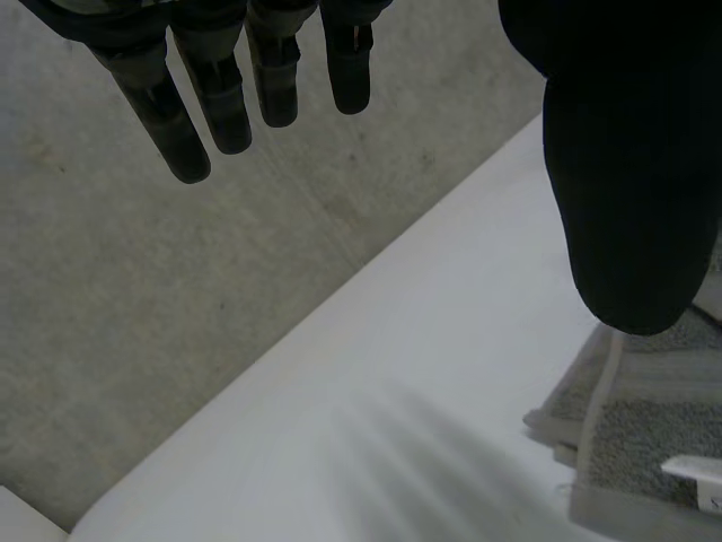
distance from camera to the spot at pixel column 517, row 326 ... 35.7 centimetres.
the spot at pixel column 27, row 395 or the spot at pixel column 337, row 367 nearer camera ... The spot at pixel column 337, row 367.
measured depth of the spot at pixel column 342, row 332 ... 56.7 centimetres.
farther object (the spot at pixel column 432, row 97 | the spot at pixel column 84, row 101) ... The spot at pixel column 432, row 97.
the spot at pixel column 264, row 329 depth estimate ... 69.7 centimetres.
Distance (the spot at pixel column 432, row 97, the spot at pixel column 342, row 332) ... 45.8 centimetres.
distance between the spot at pixel column 27, row 395 and the spot at pixel column 264, row 329 ... 32.3 centimetres.
distance the spot at pixel column 84, row 101 to the spot at pixel column 517, row 326 ... 60.4 centimetres.
